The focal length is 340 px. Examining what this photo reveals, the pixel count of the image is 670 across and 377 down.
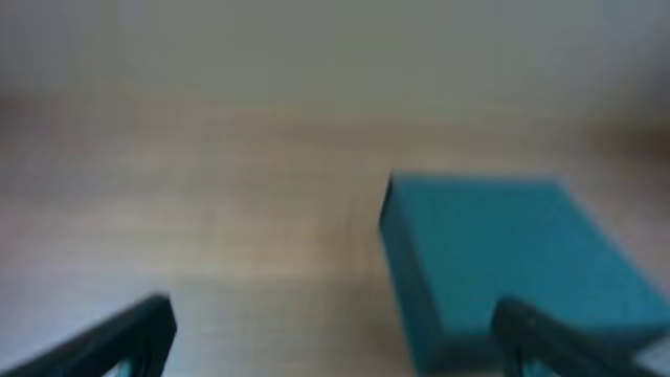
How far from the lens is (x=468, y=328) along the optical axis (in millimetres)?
240

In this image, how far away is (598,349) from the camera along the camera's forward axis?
6.3 cm

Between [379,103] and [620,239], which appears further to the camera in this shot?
[379,103]

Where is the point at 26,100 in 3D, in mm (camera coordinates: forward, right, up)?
(585, -537, 156)

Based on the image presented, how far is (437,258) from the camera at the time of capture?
28.8cm

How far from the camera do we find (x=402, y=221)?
0.33 metres

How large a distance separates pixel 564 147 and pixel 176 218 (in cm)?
68.5

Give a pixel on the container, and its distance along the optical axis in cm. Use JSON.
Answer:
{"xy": [514, 261], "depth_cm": 29.3}

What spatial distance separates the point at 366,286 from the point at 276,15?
43.9cm

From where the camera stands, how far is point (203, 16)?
1.737ft

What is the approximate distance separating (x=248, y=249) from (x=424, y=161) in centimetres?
31.9

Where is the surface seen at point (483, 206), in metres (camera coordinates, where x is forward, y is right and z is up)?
(0.346, 0.151, -0.018)

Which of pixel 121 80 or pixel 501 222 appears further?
pixel 121 80

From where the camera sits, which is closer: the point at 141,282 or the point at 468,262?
the point at 468,262

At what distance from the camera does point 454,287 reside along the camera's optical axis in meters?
0.27

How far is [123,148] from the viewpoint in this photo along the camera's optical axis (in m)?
0.50

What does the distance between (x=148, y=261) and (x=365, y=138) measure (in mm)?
383

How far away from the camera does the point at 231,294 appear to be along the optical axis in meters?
0.33
